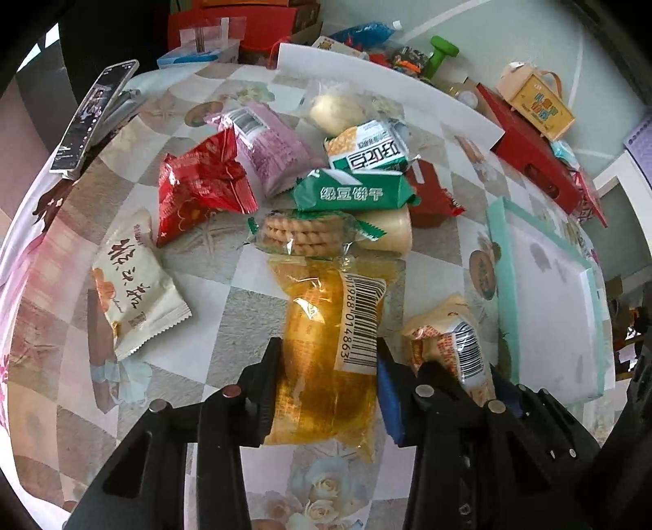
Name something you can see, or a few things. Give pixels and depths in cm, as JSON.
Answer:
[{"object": "crumpled red packet", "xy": [199, 183], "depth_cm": 12.9}, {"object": "green biscuit pack", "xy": [354, 191], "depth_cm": 15.1}, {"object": "cream sachet", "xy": [134, 281], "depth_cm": 12.8}, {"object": "yellow packet", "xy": [326, 350], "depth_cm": 9.5}, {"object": "checked tablecloth", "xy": [212, 285], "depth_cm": 15.6}, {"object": "pink packet", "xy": [265, 151], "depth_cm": 16.6}]

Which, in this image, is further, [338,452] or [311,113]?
[311,113]

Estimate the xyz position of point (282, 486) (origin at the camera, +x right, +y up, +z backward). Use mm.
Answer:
(-27, -133, -119)

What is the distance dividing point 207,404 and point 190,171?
128mm

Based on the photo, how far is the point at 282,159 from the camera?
0.169m

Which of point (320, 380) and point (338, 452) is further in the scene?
point (338, 452)

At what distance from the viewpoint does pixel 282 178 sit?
0.175 metres

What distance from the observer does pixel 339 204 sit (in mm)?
154

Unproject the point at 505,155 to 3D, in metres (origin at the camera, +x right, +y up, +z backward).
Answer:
(0.377, 0.261, -0.371)

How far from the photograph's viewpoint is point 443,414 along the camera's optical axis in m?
0.063

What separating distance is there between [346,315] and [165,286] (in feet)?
0.389

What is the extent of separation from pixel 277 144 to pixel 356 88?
0.734 ft

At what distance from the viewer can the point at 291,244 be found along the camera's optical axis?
124 millimetres

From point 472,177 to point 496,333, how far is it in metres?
0.200

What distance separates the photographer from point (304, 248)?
4.87 inches

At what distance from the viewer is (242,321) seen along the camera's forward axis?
153mm

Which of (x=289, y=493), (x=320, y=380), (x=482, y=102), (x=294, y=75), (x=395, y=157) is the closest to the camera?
(x=320, y=380)

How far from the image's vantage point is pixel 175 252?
0.516 feet
